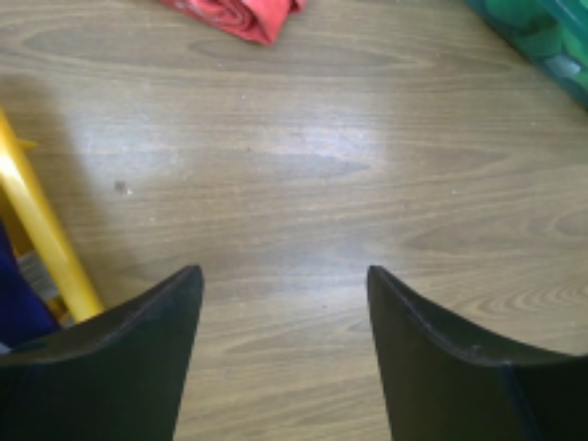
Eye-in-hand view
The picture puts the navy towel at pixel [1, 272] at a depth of 0.19 metres.
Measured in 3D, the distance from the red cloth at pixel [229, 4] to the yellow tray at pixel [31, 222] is 0.16 metres.
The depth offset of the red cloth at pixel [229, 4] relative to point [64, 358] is 0.17 metres.
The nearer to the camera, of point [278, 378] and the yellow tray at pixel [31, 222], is the yellow tray at pixel [31, 222].
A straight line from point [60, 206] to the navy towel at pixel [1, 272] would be 0.07 metres long.
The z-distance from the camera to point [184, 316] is 0.13 metres.
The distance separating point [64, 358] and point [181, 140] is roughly 0.22 metres.
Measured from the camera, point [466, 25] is 0.31 metres away.
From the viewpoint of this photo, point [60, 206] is 0.25 metres away.
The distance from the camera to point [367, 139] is 0.30 metres.
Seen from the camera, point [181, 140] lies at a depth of 0.26 metres.
